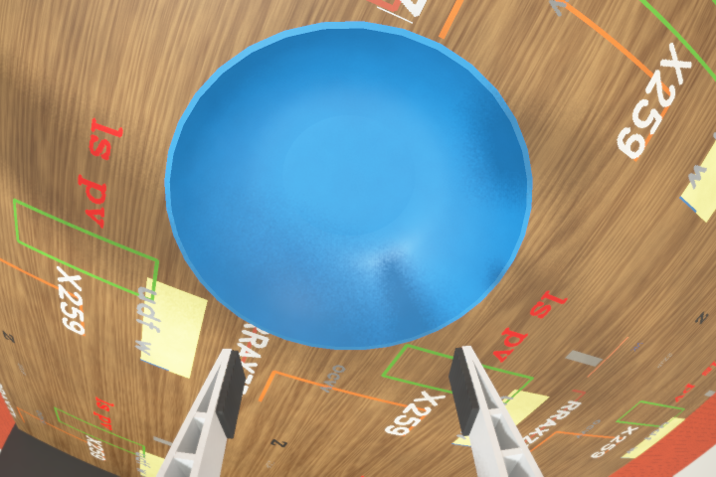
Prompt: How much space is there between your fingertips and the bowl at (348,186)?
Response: around 14.5 cm

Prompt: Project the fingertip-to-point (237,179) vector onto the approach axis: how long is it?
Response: around 13.5 cm

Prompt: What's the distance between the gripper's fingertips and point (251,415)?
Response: around 33.0 cm

